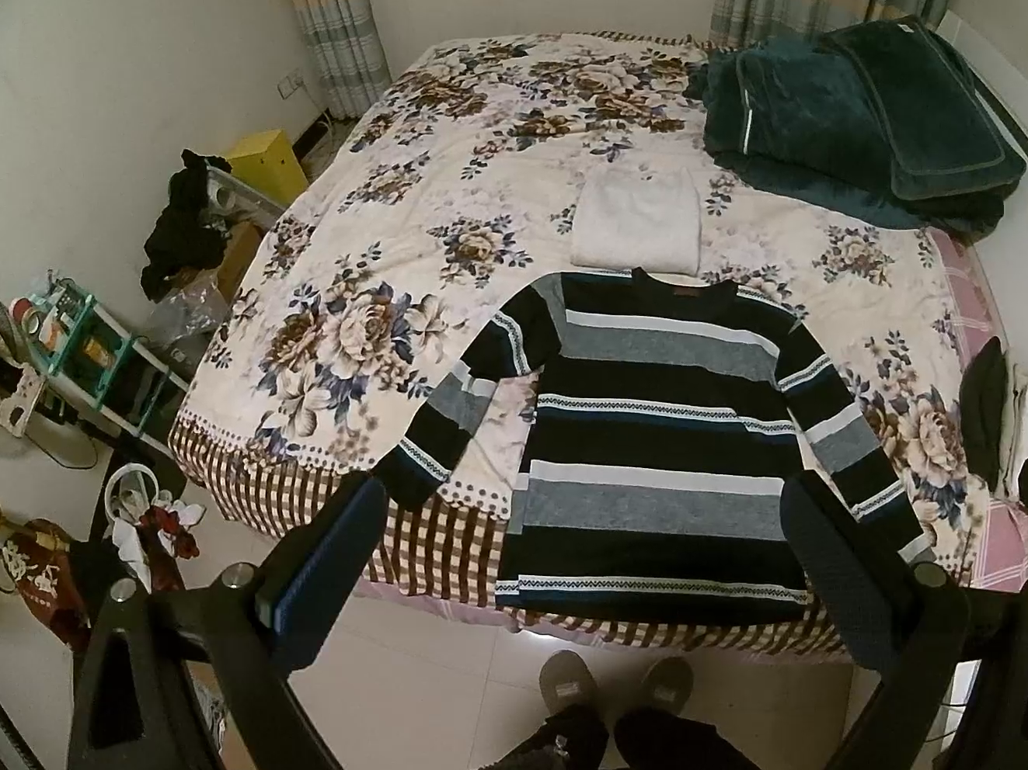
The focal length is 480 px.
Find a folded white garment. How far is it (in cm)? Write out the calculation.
Location: (639, 222)
Edge pixels: (576, 208), (701, 228)
Span in the image = √((701 - 576)² + (228 - 208)²) = 127 px
Actual span ≈ 19.6 cm
Distance from the camera = focal length × actual span / span in the image = 480 × 19.6 / 127 = 74.1 cm
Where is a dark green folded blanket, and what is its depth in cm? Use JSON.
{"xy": [849, 126], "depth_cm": 71.9}
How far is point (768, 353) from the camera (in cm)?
61.6
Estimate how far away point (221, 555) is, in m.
0.764
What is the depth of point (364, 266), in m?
0.733
